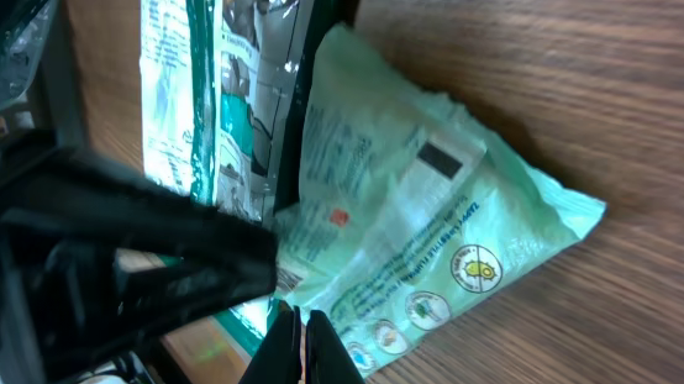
The side-to-side move that centers the gripper on the pale green pouch is 3.3 cm right.
The axial distance from the jaws to the pale green pouch is 2.1 cm.
For the fingers to point right at the pale green pouch, the wrist-cam view says move up.
